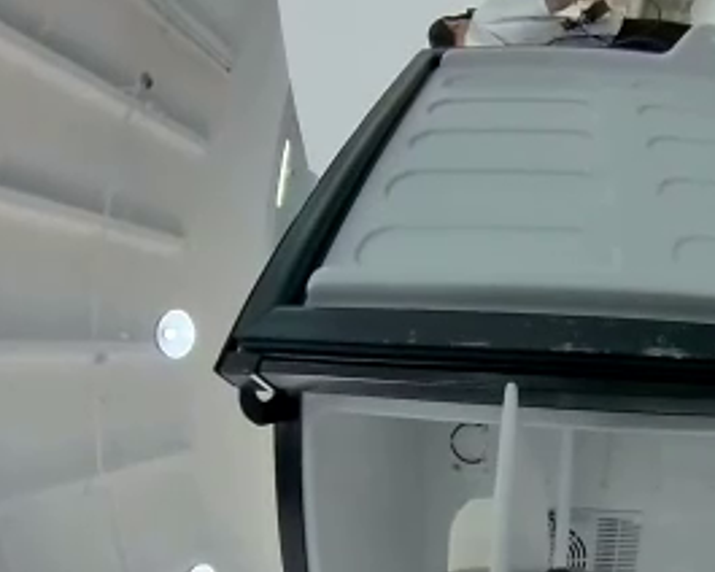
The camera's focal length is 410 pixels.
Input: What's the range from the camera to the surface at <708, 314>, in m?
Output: Around 0.136 m
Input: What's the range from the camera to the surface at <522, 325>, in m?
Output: Around 0.165 m
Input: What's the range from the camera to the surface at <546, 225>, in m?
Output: Around 0.218 m
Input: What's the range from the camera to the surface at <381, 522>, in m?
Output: Around 0.311 m
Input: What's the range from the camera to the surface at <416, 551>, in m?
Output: Around 0.370 m
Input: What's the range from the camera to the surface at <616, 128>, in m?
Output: Around 0.264 m
